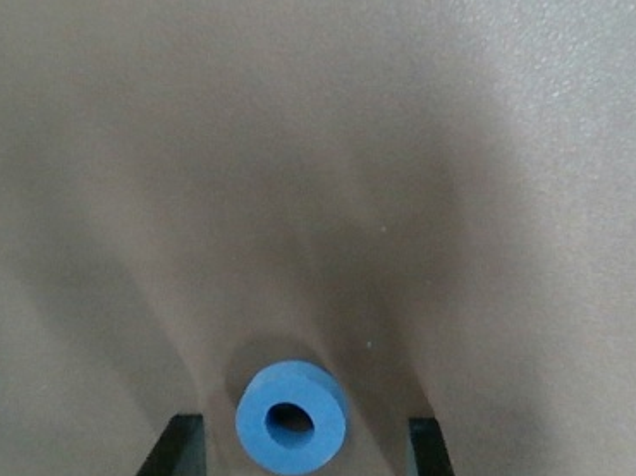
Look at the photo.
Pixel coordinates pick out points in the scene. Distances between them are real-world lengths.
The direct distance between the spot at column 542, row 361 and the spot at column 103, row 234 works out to 103mm.
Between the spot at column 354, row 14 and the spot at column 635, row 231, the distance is 75mm.
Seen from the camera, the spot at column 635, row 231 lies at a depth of 139mm.
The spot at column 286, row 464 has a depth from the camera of 154mm.
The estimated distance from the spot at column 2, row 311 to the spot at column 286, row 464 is 77mm.
